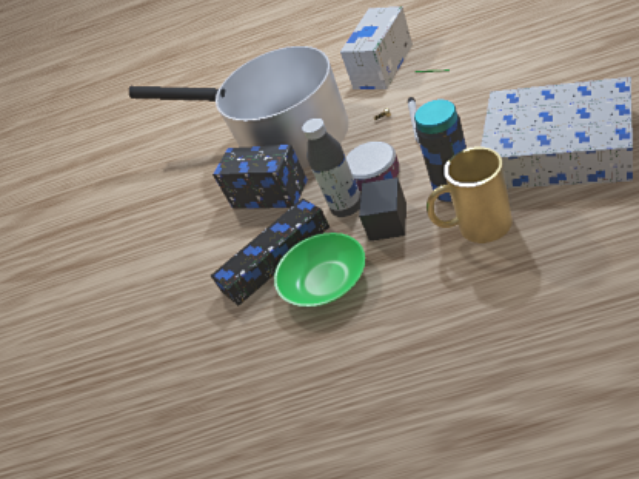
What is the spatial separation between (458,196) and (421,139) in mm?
101

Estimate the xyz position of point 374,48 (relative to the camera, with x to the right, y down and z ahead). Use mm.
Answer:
(96, -325, 1189)

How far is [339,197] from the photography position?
39.94 inches

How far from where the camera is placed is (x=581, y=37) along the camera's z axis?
1.156 m

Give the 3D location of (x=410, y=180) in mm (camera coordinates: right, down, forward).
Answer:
(140, -89, 1049)

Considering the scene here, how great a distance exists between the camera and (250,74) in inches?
48.68

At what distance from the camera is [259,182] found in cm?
107.4

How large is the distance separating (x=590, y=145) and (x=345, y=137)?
0.429 metres

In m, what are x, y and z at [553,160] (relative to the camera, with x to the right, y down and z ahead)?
(0.315, -0.106, 0.910)

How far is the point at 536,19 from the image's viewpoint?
123.7 centimetres

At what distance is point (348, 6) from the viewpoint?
149.9cm

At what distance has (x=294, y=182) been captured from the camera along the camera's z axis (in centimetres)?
109.2

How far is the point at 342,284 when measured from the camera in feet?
3.090

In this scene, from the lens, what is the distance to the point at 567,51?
44.97 inches

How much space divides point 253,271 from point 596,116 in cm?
52.0
